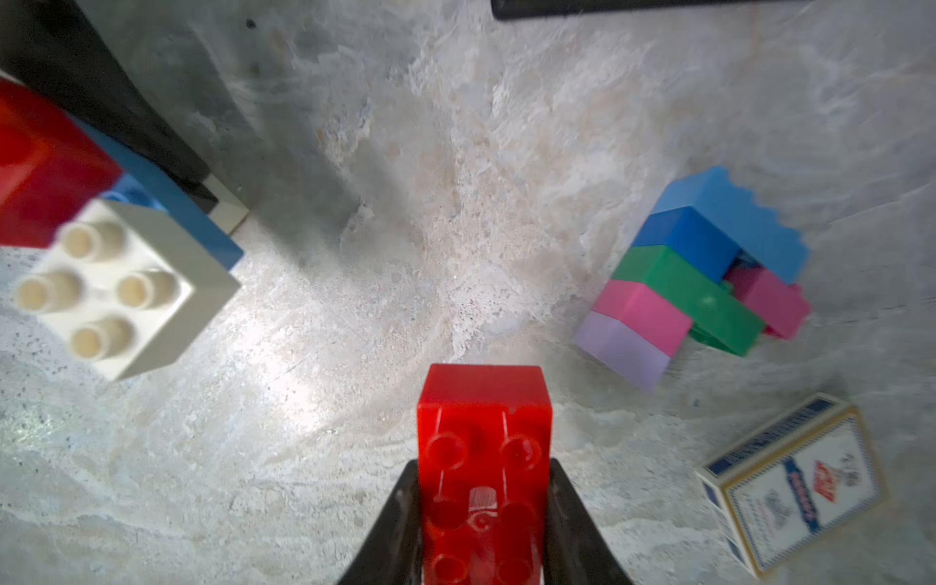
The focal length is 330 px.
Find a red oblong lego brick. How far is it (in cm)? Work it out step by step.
Position in the image: (485, 409)
Edges: (419, 474), (548, 474)
Span in the image = 548 - 419 = 129 px
True span ≈ 2.7 cm
Depth = focal length * true span / span in the image = 330 * 2.7 / 129 = 6.9 cm
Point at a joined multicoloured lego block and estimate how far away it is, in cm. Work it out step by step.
Position in the image: (668, 297)
Edges: (650, 389), (763, 207)
Span in the image = sqrt((763 - 650)^2 + (389 - 207)^2) = 214 px
True span ≈ 9.6 cm
Depth = focal length * true span / span in the image = 330 * 9.6 / 214 = 14.8 cm
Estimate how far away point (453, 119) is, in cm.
16.8
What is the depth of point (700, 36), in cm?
17.5
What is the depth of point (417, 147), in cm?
16.8
